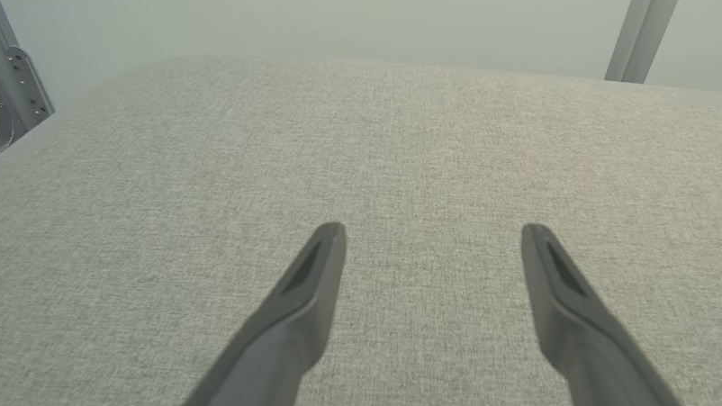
So how much further back is pixel 13,152 than pixel 169,239, then?
Roughly 0.100 meters

Any idea how far pixel 13,152 is from pixel 221,148?
Roughly 0.157 meters

How far does the camera sit from pixel 221,148?
Roughly 0.297 meters

Range to pixel 459,2?
Roughly 0.657 meters

So how far away from us is pixel 437,192 in this picture?
Roughly 0.254 meters

Camera distance of pixel 493,24?
Roughly 0.669 meters

Depth reading at pixel 633,275?
Roughly 0.200 meters

need distance pixel 169,239 to pixel 459,2
Roughly 0.588 meters

